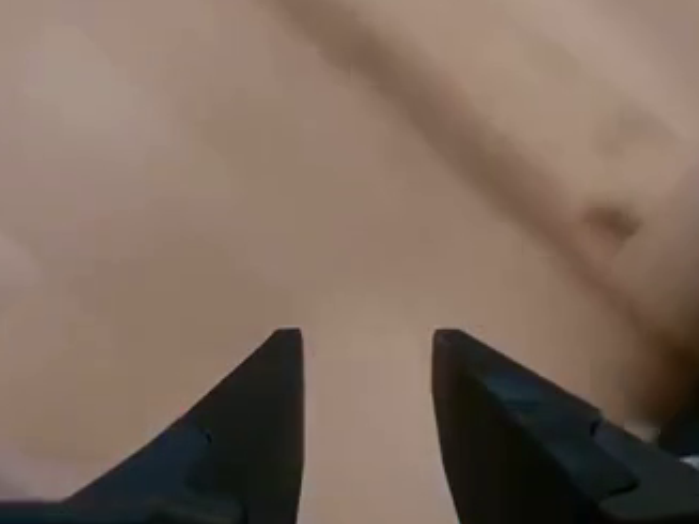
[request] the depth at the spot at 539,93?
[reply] 181 mm
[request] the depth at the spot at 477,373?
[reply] 89 mm
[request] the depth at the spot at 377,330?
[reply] 180 mm
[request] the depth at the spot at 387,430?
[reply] 184 mm
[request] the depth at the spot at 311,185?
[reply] 172 mm
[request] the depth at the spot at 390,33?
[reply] 172 mm
